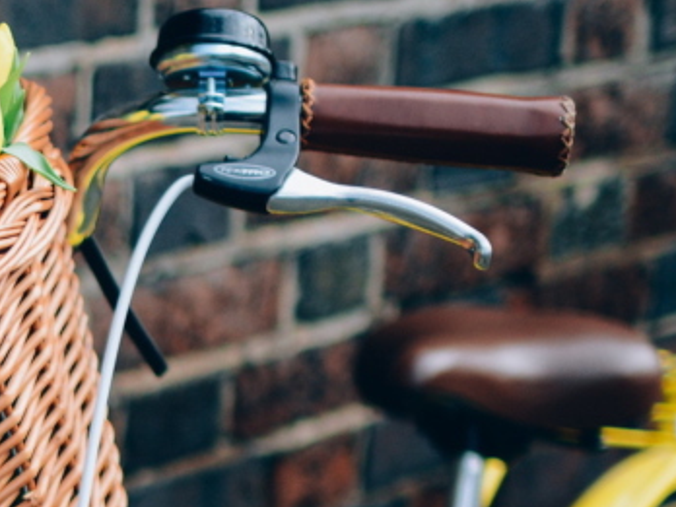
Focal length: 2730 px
- width across the brown leather handlebar grip (metres): 0.03
- viewer distance to the brown leather saddle at (509, 375) (metres): 1.71
- depth at the brown leather handlebar grip (metres): 1.36
